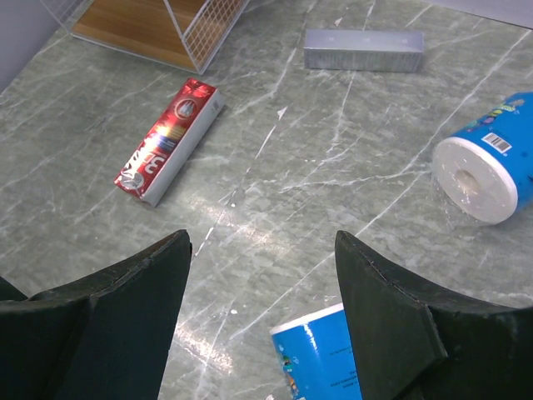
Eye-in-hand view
Assuming the blue-and-white paper towel roll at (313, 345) stays put, should the grey bar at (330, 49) be carried down or up in the picture to reach it? Down
When the grey bar is the comparison point, does the blue-and-white paper towel roll sit farther from the camera or closer to it? Closer
